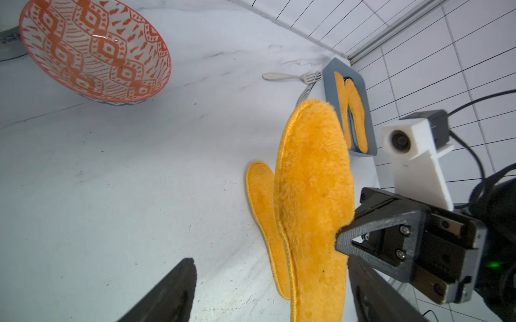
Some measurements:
How far does the patterned orange bowl at (97, 47) sit to either side of the jaws?
Options: right 0.21 meters | left 0.21 meters
left 0.21 meters
how far is the patterned orange bowl at (97, 47) in front of gripper along the direction its pointing
Options: 0.32 meters | 0.19 meters | 0.07 meters | 0.12 meters
0.19 meters
Operator here: in the gripper camera, should I jog up or down to aim at the patterned orange bowl at (97, 47)?
Options: down | up
up
